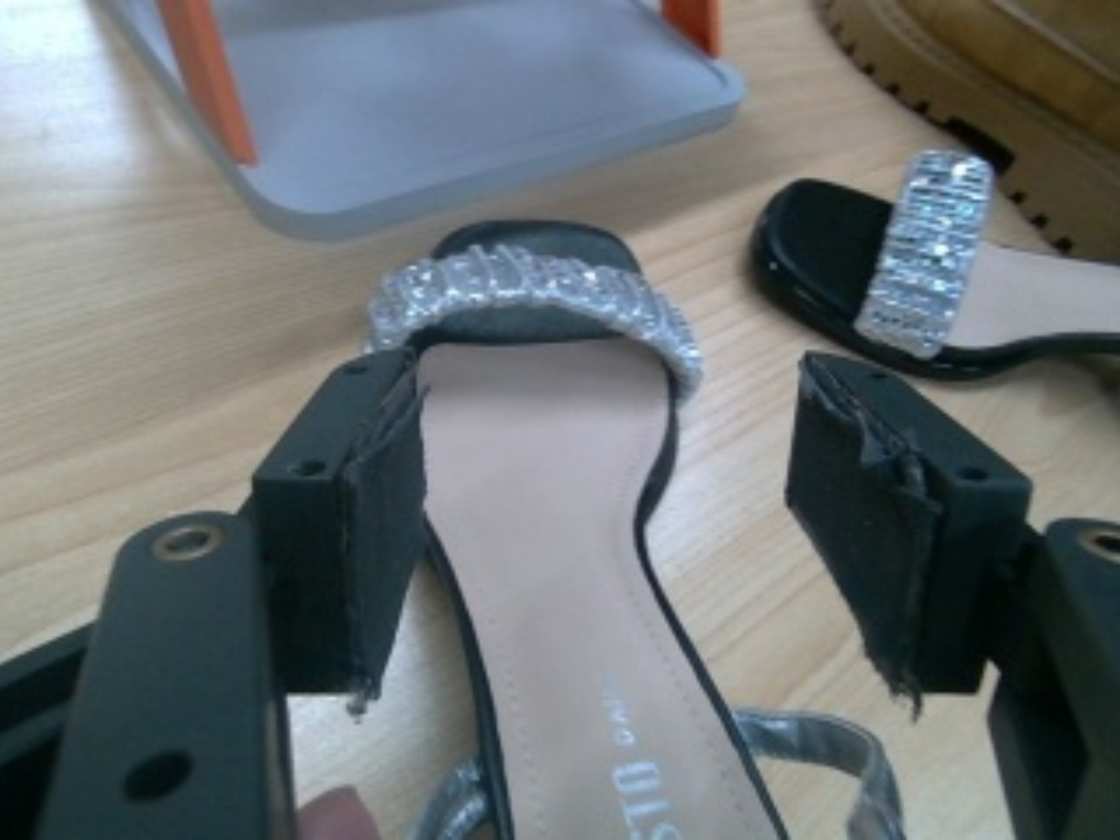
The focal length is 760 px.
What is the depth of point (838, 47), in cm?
44.0
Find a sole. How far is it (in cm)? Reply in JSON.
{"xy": [1107, 215], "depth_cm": 34.6}
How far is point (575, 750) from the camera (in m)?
0.137
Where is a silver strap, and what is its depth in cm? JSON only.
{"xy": [911, 299], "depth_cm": 26.8}
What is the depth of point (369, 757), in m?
0.168
